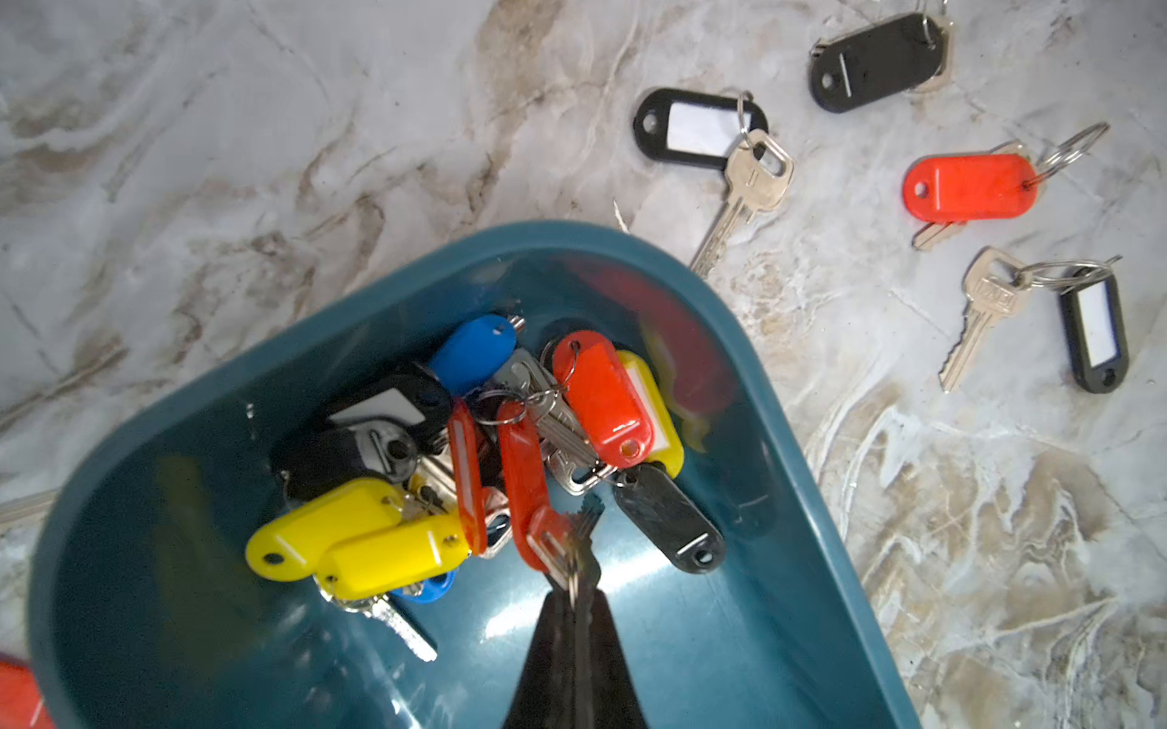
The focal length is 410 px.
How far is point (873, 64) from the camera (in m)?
0.14
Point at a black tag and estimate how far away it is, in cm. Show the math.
Pixel: (885, 59)
Opposite edges: (810, 86), (946, 37)
Apparent span = sqrt((946 - 810)^2 + (86 - 37)^2) = 145 px
Real span ≈ 5.1 cm
Distance = focal length * real span / apparent span = 410 * 5.1 / 145 = 14.4 cm
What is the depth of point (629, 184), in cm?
14.4
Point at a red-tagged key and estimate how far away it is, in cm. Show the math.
Pixel: (605, 403)
Opposite edges: (570, 334), (637, 464)
Apparent span = sqrt((637 - 570)^2 + (464 - 334)^2) = 146 px
Real span ≈ 4.2 cm
Distance = focal length * real span / apparent span = 410 * 4.2 / 146 = 11.8 cm
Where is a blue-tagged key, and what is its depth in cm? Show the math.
Pixel: (476, 350)
Opposite edges: (442, 384), (507, 319)
Apparent span = sqrt((507 - 442)^2 + (384 - 319)^2) = 92 px
Real span ≈ 2.6 cm
Distance = focal length * real span / apparent span = 410 * 2.6 / 92 = 11.6 cm
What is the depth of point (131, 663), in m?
0.10
